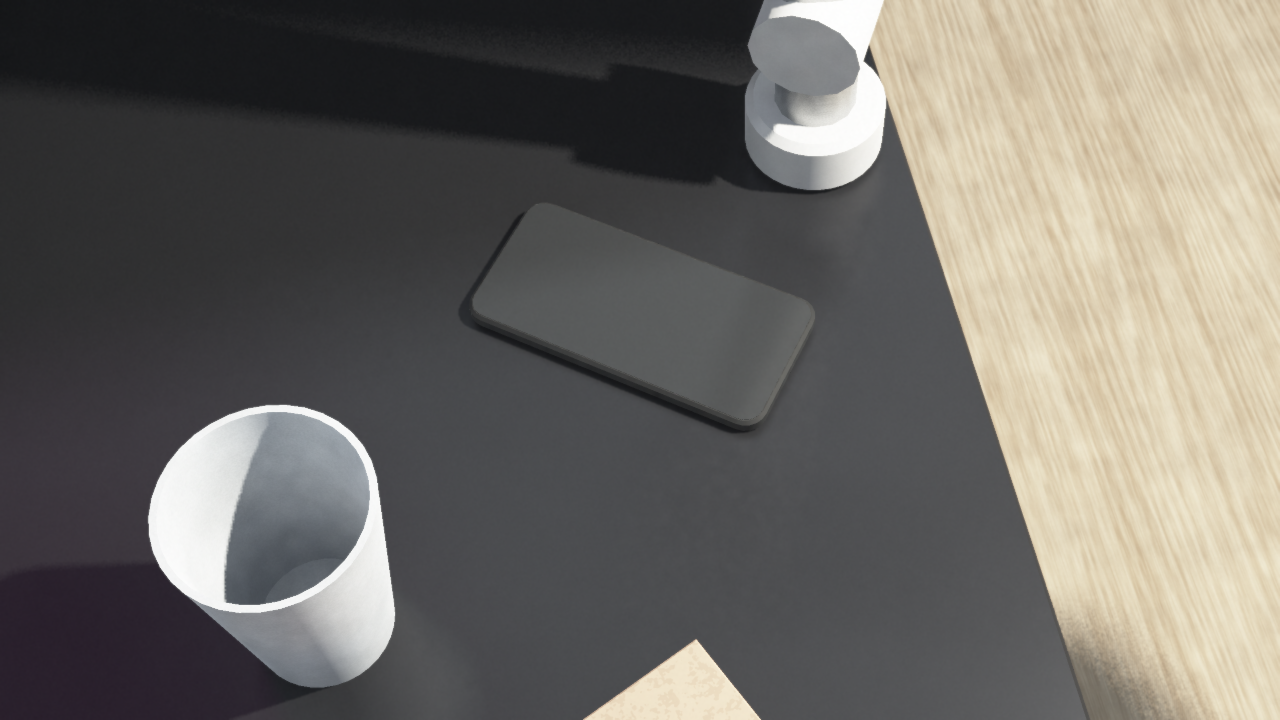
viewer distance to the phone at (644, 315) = 0.813 m
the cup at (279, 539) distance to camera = 0.740 m
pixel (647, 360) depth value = 0.800 m
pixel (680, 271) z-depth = 0.824 m
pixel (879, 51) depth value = 1.839 m
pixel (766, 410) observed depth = 0.785 m
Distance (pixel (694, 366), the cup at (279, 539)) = 0.201 m
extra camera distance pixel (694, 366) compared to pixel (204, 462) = 0.118 m
